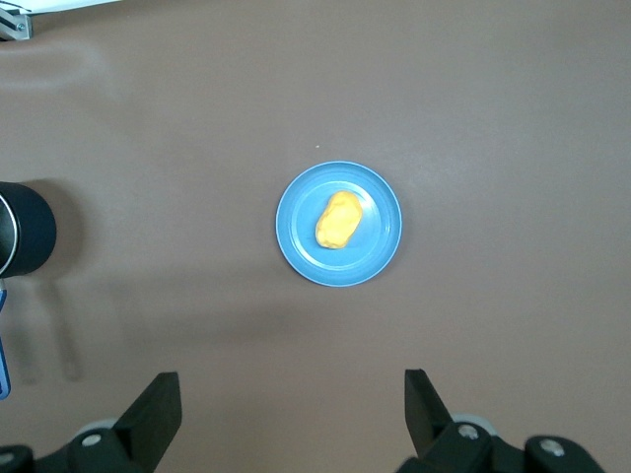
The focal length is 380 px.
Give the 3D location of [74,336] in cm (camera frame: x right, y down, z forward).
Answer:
(-42.8, 17.3, 66.4)

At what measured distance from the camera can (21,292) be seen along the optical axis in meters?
0.665

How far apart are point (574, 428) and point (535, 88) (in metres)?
0.555

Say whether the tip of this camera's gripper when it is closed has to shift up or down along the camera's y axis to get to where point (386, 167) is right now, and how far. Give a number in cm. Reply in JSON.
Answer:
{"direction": "up", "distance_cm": 17.4}

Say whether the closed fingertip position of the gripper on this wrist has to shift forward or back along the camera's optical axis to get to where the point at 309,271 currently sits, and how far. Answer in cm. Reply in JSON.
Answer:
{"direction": "forward", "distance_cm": 45.2}

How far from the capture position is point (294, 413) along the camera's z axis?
2.129ft

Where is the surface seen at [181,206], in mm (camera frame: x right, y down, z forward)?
(-227, -53, 636)

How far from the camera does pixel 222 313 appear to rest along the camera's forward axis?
0.644 meters

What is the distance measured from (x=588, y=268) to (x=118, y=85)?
2.688ft

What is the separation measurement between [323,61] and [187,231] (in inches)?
13.94

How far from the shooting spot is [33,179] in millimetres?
648

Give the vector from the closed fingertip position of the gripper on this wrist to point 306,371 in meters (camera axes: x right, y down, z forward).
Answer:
(-0.009, 0.164, 0.478)

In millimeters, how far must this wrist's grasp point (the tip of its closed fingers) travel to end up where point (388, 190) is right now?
472

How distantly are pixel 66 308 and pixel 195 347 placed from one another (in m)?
0.240

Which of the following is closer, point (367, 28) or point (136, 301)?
point (367, 28)

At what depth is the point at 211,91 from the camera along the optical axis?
0.619 m

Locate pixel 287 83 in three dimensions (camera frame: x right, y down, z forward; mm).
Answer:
(-49, -249, 611)

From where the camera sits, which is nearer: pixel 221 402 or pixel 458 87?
pixel 458 87

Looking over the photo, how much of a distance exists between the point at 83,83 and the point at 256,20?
30.8 cm

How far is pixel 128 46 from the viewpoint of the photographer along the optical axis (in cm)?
62.1

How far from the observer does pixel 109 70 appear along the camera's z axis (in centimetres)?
62.6

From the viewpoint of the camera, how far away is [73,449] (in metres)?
0.100

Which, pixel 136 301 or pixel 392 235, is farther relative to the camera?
pixel 136 301

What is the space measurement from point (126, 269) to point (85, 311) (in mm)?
109

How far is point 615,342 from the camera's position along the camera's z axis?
61.0 cm
